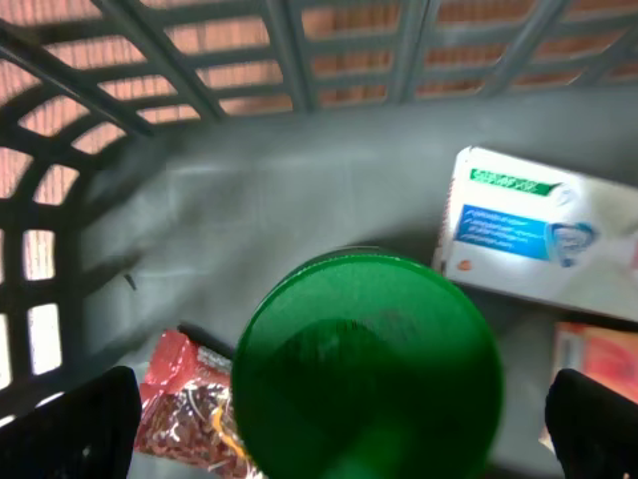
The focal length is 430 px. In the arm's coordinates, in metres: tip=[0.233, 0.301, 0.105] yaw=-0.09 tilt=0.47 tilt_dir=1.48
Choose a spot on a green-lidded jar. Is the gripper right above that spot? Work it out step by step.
Green-lidded jar: pixel (367, 366)
Going straight down, the gripper lands at: (335, 385)
Gap right in the picture ~ 0.008 m
Gap up in the picture ~ 0.005 m
Picture right, in the arm's axes = (cos(yaw), sin(yaw)) = (cos(-0.09), sin(-0.09)) = (0.996, -0.090)
Picture up, in the arm's axes = (-sin(yaw), cos(yaw)) = (0.090, 0.996)
Move = gap right * picture right + gap up * picture up = 0.008 * (0.996, -0.090) + 0.005 * (0.090, 0.996) = (0.008, 0.004) m
New position = tip + move = (0.233, 0.301) + (0.008, 0.004) = (0.241, 0.305) m
Length of the move = sqrt(0.008**2 + 0.004**2) = 0.009 m
Lined up (within 0.02 m)? 0.009 < 0.02, so yes
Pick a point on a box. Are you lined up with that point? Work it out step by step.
Box: pixel (562, 238)
Going straight down, the gripper lands at: (335, 385)
Gap right in the picture ~ 0.082 m
Gap up in the picture ~ 0.036 m
Picture right, in the arm's axes = (cos(yaw), sin(yaw)) = (cos(-0.09), sin(-0.09)) = (0.996, -0.090)
Picture up, in the arm's axes = (-sin(yaw), cos(yaw)) = (0.090, 0.996)
Move = gap right * picture right + gap up * picture up = 0.082 * (0.996, -0.090) + 0.036 * (0.090, 0.996) = (0.085, 0.028) m
New position = tip + move = (0.233, 0.301) + (0.085, 0.028) = (0.318, 0.329) m
Length of the move = sqrt(0.085**2 + 0.028**2) = 0.089 m
Lined up (within 0.02 m)? 0.089 >= 0.02, so no
